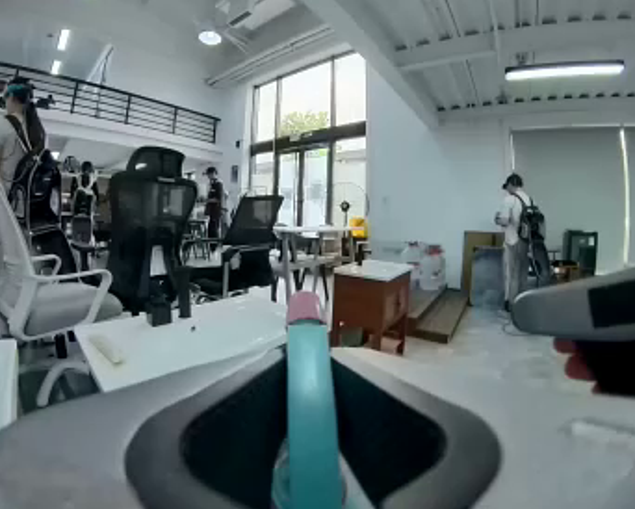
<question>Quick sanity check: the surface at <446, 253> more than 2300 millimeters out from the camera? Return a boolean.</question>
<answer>True</answer>
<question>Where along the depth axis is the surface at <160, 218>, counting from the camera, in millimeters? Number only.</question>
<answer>1334</answer>
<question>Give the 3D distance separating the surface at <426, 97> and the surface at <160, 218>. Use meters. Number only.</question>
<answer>3.484</answer>
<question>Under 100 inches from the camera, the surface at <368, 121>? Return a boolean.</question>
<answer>False</answer>
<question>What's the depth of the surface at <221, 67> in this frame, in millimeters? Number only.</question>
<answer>5799</answer>
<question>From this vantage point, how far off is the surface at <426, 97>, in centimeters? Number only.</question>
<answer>320.1</answer>
